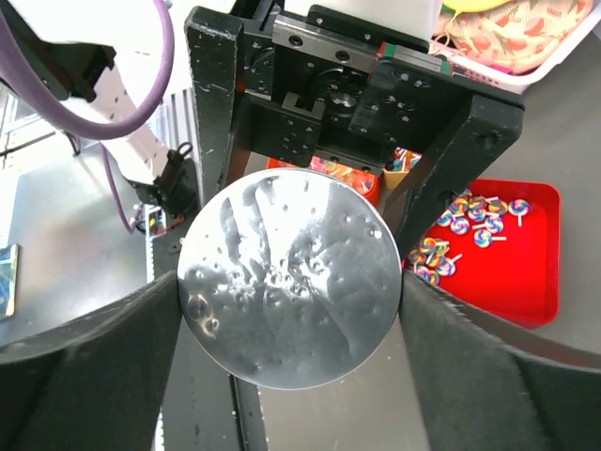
Between the surface at (295, 28) and the surface at (479, 178), the distance is 17 inches.
Between the surface at (44, 255) and the surface at (278, 232), the distance is 32 inches.
Between the surface at (238, 285) and the surface at (50, 43), the distance is 13 inches.
The camera sees the surface at (295, 28) at a depth of 6 inches.
From the viewpoint of this photo, the surface at (50, 43) is 13 inches away.
